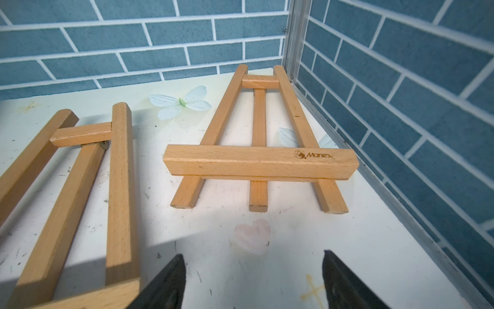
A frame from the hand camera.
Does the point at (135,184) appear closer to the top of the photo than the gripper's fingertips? Yes.
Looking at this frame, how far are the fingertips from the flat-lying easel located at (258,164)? 9 cm.
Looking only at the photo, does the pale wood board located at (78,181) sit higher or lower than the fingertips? Higher.
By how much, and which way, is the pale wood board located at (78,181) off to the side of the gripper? Left by 19 cm.
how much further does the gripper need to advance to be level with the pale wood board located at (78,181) 10 cm.
